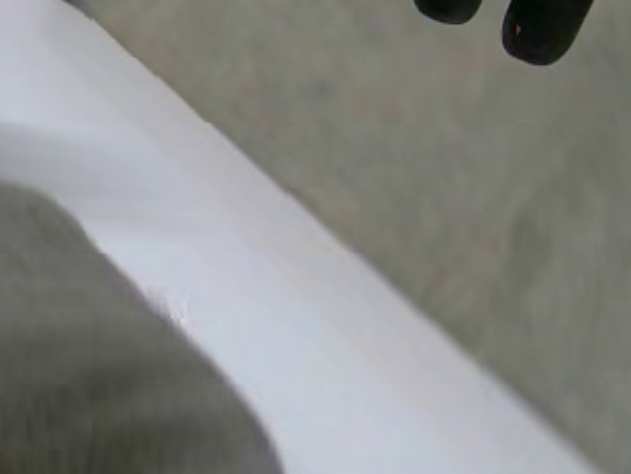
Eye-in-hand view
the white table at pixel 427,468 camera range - 0.48 metres
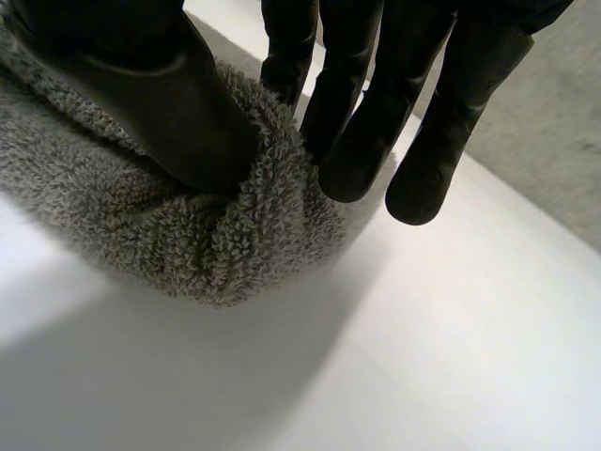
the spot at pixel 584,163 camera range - 0.53 metres
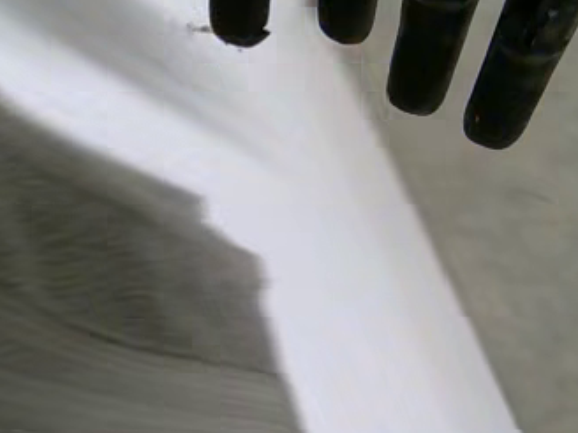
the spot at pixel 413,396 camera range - 0.47 metres
